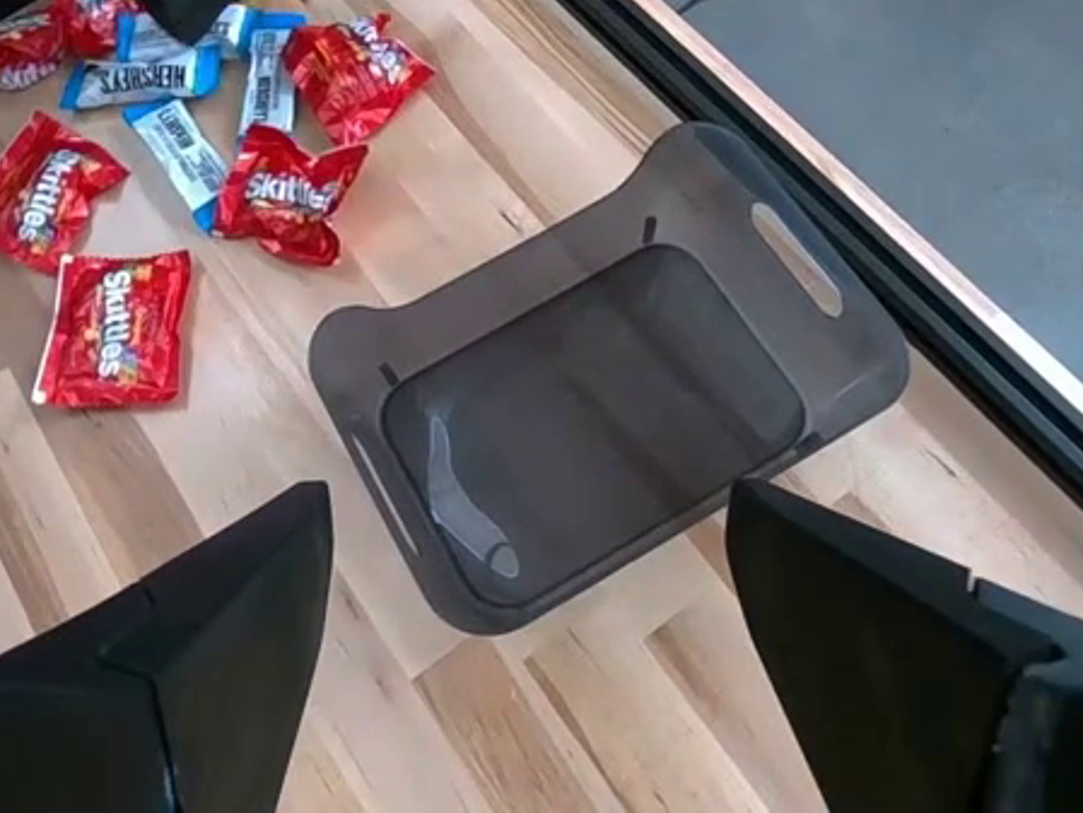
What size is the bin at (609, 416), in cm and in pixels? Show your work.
Actual span ~ 20.5 cm
Edges: (373, 498), (835, 248)
Span in the image = sqrt((835 - 373)**2 + (498 - 248)**2) = 525 px
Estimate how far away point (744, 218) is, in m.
0.334
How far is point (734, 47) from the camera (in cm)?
144.7
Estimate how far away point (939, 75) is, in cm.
138.5
